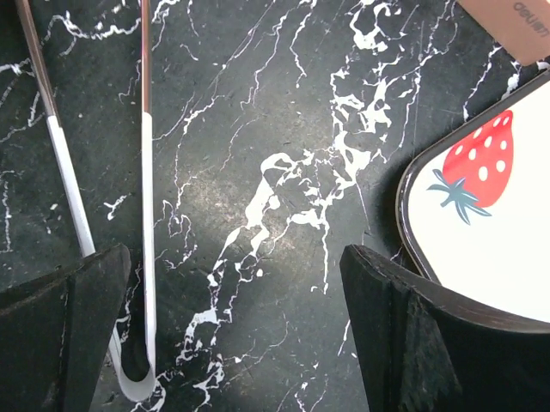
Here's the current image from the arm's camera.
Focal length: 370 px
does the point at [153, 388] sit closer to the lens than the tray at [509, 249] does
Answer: Yes.
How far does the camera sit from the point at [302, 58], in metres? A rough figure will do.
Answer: 0.24 m or so.
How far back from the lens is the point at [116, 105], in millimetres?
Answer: Roughly 208 mm from the viewpoint.
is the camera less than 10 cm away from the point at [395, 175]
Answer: No.
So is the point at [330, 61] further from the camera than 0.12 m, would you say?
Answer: Yes.
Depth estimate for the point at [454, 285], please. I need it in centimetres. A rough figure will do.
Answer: Somewhere near 25 cm.
